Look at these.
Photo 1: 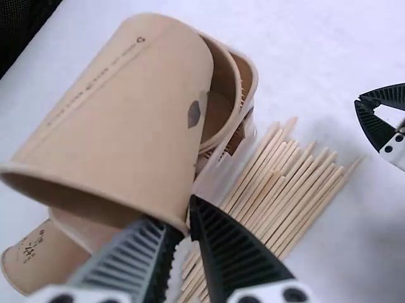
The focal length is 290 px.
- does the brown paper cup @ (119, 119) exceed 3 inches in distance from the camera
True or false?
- true
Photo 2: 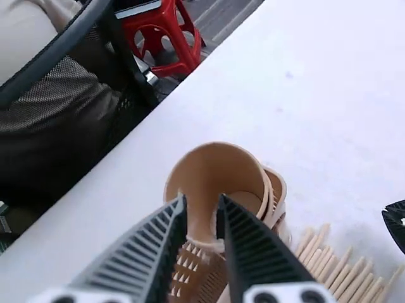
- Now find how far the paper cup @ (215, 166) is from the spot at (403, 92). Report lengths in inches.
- 11.7 inches
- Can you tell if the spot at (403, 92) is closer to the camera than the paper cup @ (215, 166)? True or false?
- false
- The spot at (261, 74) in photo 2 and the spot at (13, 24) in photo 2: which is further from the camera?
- the spot at (13, 24) in photo 2
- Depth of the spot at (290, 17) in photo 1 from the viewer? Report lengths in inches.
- 12.6 inches
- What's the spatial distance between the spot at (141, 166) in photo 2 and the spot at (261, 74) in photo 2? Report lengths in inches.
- 9.6 inches
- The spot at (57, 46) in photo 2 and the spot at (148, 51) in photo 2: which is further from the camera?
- the spot at (148, 51) in photo 2
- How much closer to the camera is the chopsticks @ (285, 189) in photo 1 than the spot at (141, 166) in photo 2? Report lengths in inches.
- 6.2 inches
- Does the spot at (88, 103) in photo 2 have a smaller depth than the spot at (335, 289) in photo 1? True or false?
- false
